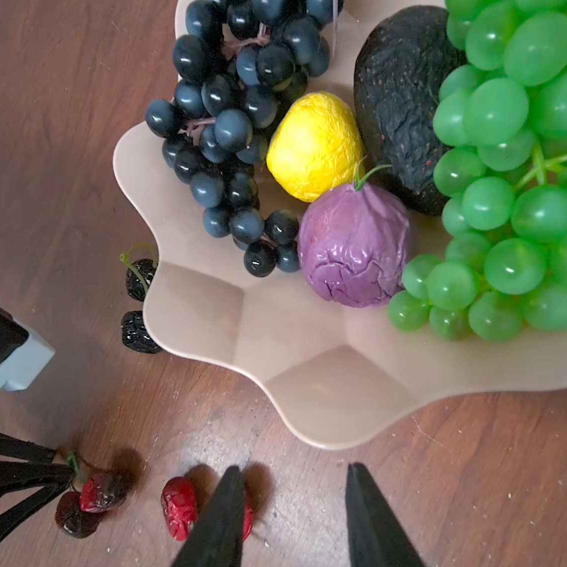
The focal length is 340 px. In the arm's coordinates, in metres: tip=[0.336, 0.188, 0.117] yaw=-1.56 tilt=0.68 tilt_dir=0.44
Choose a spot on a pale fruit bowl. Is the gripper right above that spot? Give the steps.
Pale fruit bowl: at (346, 375)
Where the gripper would land: (325, 444)
Error right in the picture ≈ 0.003 m
Error up in the picture ≈ 0.022 m
Picture right, in the arm's axes = (cos(yaw), sin(yaw)) = (cos(-1.56), sin(-1.56)) = (0.011, -1.000)
Picture up, in the arm's axes = (-sin(yaw), cos(yaw)) = (1.000, 0.011)
Move = error right × picture right + error up × picture up = 0.003 × (0.011, -1.000) + 0.022 × (1.000, 0.011) = (0.022, -0.003) m
Goal = tip + move = (0.336, 0.188) + (0.022, -0.003) = (0.358, 0.185) m
Distance to move = √(0.022² + (-0.003)²) = 0.022 m
Lined up (within 0.02 m)? 0.022 ≥ 0.02, so no
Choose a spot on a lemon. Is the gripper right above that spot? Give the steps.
Lemon: at (316, 150)
Where the gripper would land: (325, 444)
Error right in the picture ≈ -0.008 m
Error up in the picture ≈ 0.126 m
Picture right, in the arm's axes = (cos(yaw), sin(yaw)) = (cos(-1.56), sin(-1.56)) = (0.011, -1.000)
Picture up, in the arm's axes = (-sin(yaw), cos(yaw)) = (1.000, 0.011)
Move = error right × picture right + error up × picture up = -0.008 × (0.011, -1.000) + 0.126 × (1.000, 0.011) = (0.126, 0.009) m
Goal = tip + move = (0.336, 0.188) + (0.126, 0.009) = (0.462, 0.197) m
Distance to move = √(0.126² + 0.009²) = 0.126 m
Lined up (within 0.02 m)? 0.126 ≥ 0.02, so no
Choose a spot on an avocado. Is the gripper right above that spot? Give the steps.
Avocado: at (409, 57)
Where the gripper would land: (325, 444)
Error right in the picture ≈ 0.038 m
Error up in the picture ≈ 0.152 m
Picture right, in the arm's axes = (cos(yaw), sin(yaw)) = (cos(-1.56), sin(-1.56)) = (0.011, -1.000)
Picture up, in the arm's axes = (-sin(yaw), cos(yaw)) = (1.000, 0.011)
Move = error right × picture right + error up × picture up = 0.038 × (0.011, -1.000) + 0.152 × (1.000, 0.011) = (0.152, -0.036) m
Goal = tip + move = (0.336, 0.188) + (0.152, -0.036) = (0.488, 0.152) m
Distance to move = √(0.152² + (-0.036)²) = 0.156 m
Lined up (within 0.02 m)? 0.156 ≥ 0.02, so no
